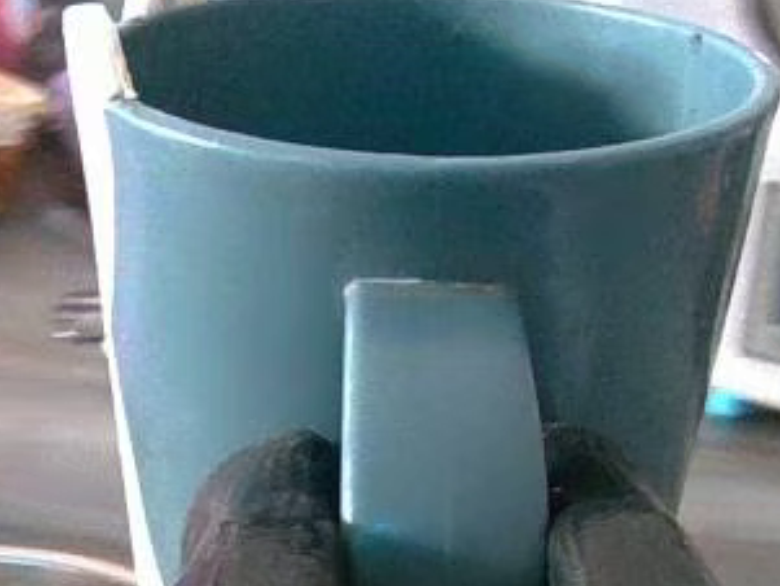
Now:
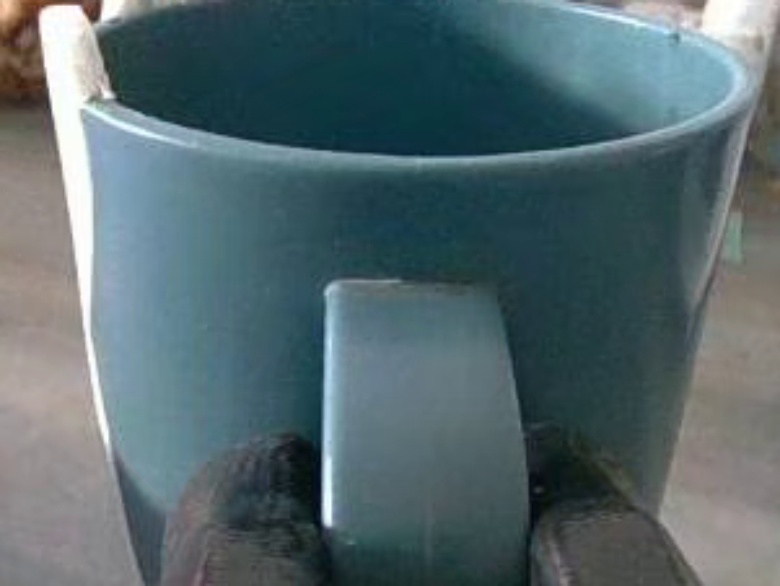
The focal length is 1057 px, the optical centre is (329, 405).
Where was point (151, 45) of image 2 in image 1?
moved
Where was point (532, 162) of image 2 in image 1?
moved
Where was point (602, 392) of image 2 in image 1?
on the gripper
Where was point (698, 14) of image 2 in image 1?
hidden
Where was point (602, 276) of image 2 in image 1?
on the gripper
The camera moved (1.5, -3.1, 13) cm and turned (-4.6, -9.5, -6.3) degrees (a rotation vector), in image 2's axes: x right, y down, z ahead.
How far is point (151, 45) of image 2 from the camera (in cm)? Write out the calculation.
In image 1: it moved, so can't triangulate
Depth by eye ≈ 13.8 cm
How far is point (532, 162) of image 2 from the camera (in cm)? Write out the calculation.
In image 1: it moved, so can't triangulate
Depth by eye ≈ 8.6 cm
